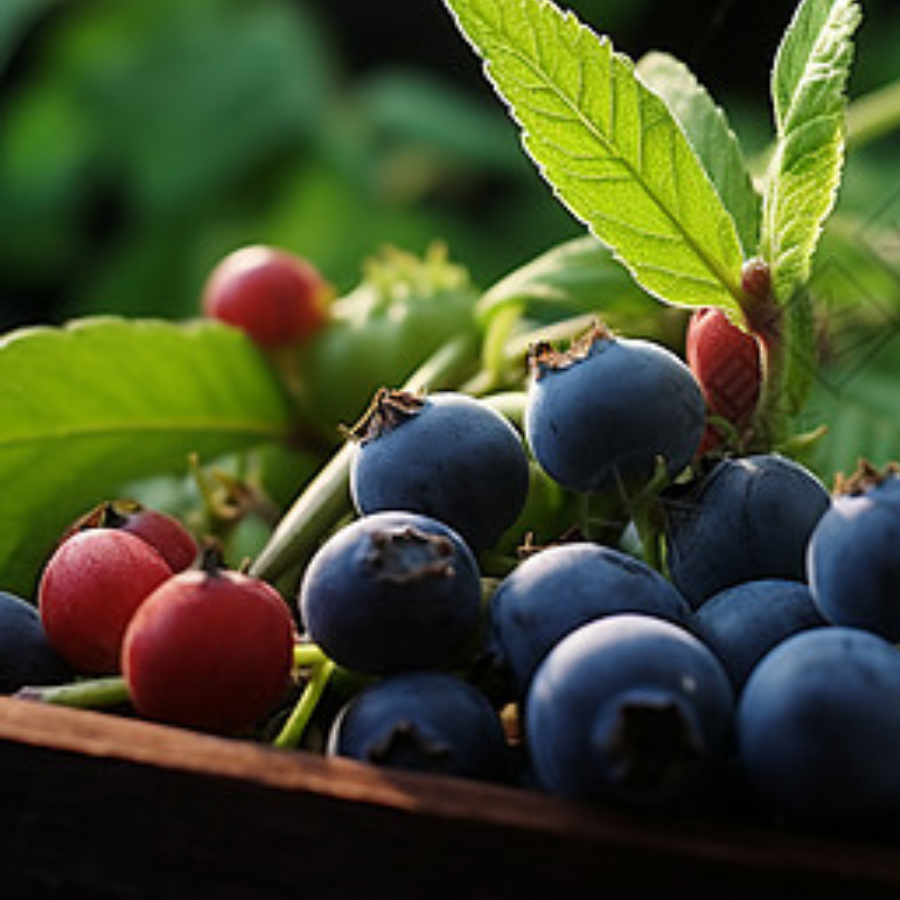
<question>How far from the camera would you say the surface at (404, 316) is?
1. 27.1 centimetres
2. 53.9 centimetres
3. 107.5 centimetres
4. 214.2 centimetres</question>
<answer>1. 27.1 centimetres</answer>
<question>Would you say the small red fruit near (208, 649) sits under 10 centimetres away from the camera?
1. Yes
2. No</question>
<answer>2. No</answer>
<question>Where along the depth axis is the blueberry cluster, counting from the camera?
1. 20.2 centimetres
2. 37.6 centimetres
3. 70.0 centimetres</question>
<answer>1. 20.2 centimetres</answer>
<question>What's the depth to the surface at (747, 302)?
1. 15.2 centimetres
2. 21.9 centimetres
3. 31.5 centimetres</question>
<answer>2. 21.9 centimetres</answer>
